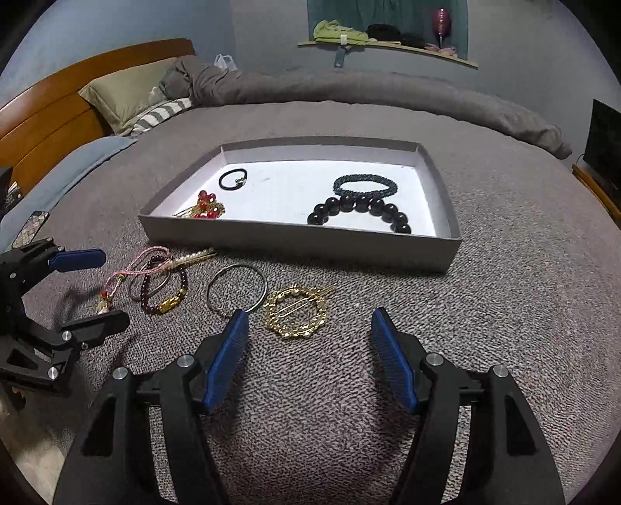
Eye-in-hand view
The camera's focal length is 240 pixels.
Can you tell how far the grey bedspread @ (505, 272) is from the camera? Answer: approx. 14.8 centimeters
Which of the spot at pixel (349, 141) and the spot at pixel (341, 306) is the camera farther from? Answer: the spot at pixel (349, 141)
Which is further into the scene, the grey shallow box @ (295, 237) or the spot at pixel (465, 382)? Answer: the grey shallow box @ (295, 237)
